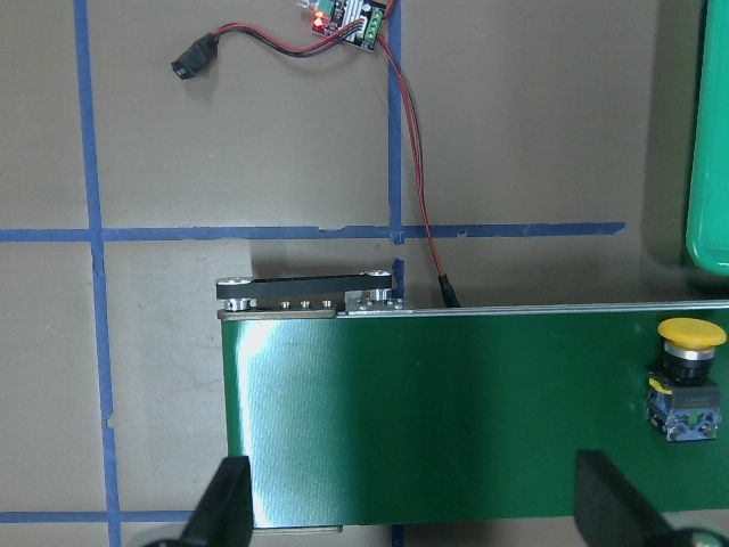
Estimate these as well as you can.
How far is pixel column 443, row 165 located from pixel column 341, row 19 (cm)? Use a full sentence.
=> The real-world distance between pixel column 443, row 165 and pixel column 341, row 19 is approximately 13.5 centimeters.
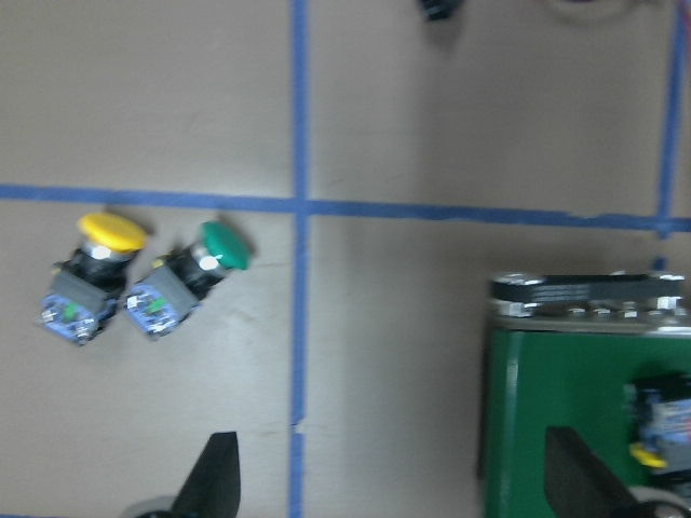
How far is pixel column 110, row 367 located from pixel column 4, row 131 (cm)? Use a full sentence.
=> The real-world distance between pixel column 110, row 367 and pixel column 4, row 131 is approximately 17.5 centimeters.
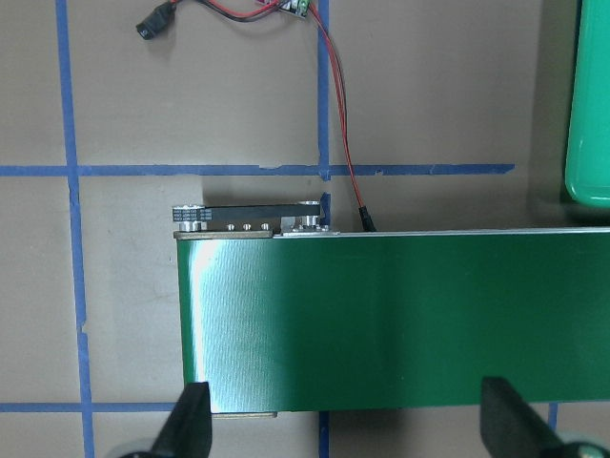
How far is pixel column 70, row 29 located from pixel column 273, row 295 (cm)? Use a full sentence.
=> The real-world distance between pixel column 70, row 29 and pixel column 273, row 295 is approximately 30.8 centimeters.
